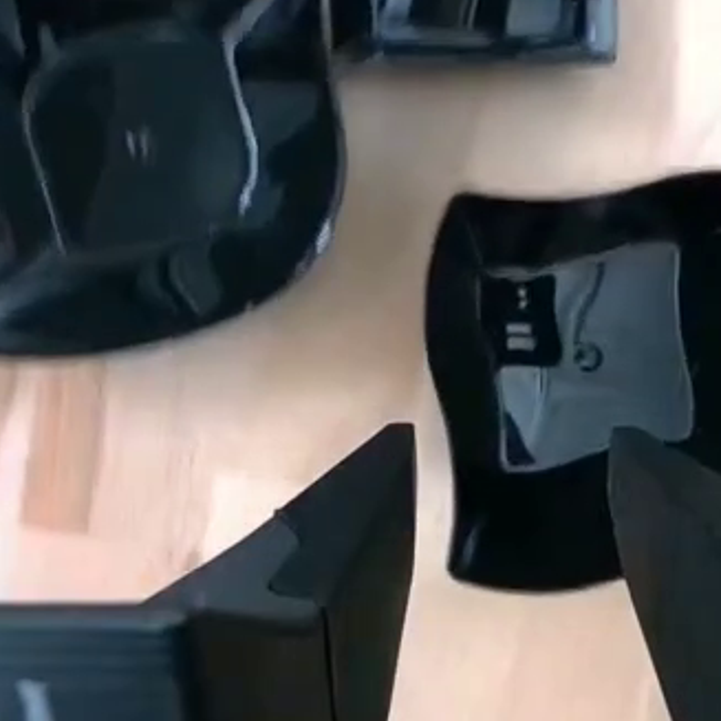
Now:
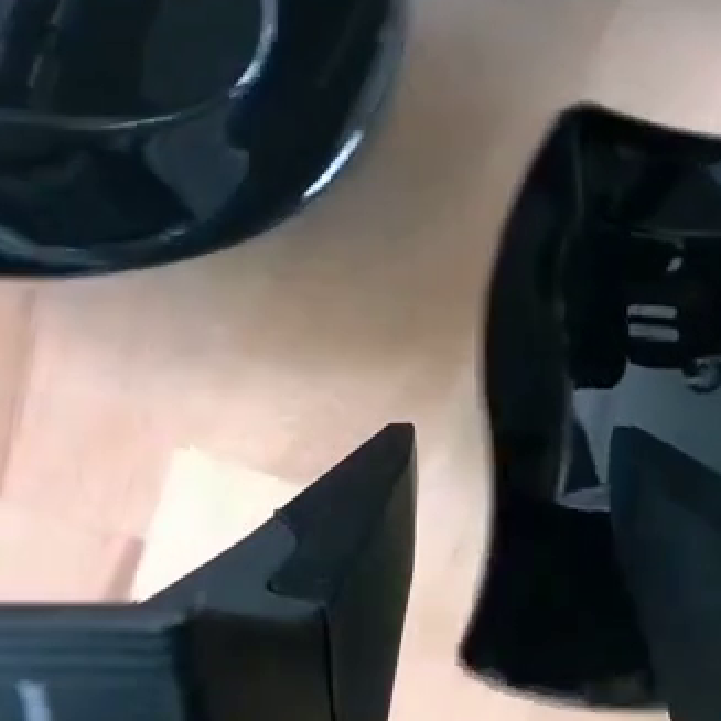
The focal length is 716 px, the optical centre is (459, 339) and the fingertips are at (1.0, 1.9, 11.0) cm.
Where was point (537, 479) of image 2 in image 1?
[484, 455]
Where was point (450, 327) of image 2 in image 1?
[403, 354]
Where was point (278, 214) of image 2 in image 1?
[282, 287]
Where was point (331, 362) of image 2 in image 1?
[325, 391]
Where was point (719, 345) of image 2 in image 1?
[594, 335]
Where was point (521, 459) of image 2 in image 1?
[472, 437]
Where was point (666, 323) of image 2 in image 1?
[537, 332]
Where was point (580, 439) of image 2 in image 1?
[511, 422]
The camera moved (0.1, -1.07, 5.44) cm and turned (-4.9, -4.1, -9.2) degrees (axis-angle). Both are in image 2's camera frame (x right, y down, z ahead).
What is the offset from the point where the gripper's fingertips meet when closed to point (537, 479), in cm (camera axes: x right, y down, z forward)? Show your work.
Match in image 1: (484, 455)
Lens distortion: small
Corrected for the turn = (484, 455) rotated by (4.9, 4.1, 9.2) degrees = (521, 400)
Parallax in y = 400 - 479 = -79 px
Pixels from centre = 400 - 339 = 61 px
Depth = (focal length * move down - pixels from centre * move ahead) / parallax = (716 * (-1.07) - 61 * 5.44) / (-79) = (-766.12 - 331.84) / (-79) = -1097.96 / (-79) = 13.9 cm
Right of the camera = (x - centre x) * depth / focal length = (537 - 459) * 13.9 / 716 = 1.5 cm
Down from the camera = (y - centre y) * depth / focal length = (479 - 339) * 13.9 / 716 = 2.7 cm
Offset = (right, down, depth) - fingertips = (1.5, 2.7, 13.9) - (1.0, 1.9, 11.0) = (0.5, 0.8, 2.9) cm
Between the fingers? no
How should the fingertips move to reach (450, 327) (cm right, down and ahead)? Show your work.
Match in image 1: (403, 354)
Lens distortion: small
Corrected for the turn = (403, 354) rotated by (4.9, 4.1, 9.2) degrees = (457, 288)
Parallax in y = 288 - 327 = -39 px
Pixels from centre = 288 - 339 = -51 px
Depth = (focal length * move down - pixels from centre * move ahead) / parallax = (716 * (-1.07) - (-51) * 5.44) / (-39) = (-766.12 - (-277.44)) / (-39) = -488.68 / (-39) = 12.5 cm
Right of the camera = (x - centre x) * depth / focal length = (450 - 459) * 12.5 / 716 = -0.2 cm
Down from the camera = (y - centre y) * depth / focal length = (327 - 339) * 12.5 / 716 = -0.2 cm
Offset = (right, down, depth) - fingertips = (-0.2, -0.2, 12.5) - (1.0, 1.9, 11.0) = (-1.2, -2.1, 1.5) cm
Between the fingers? no
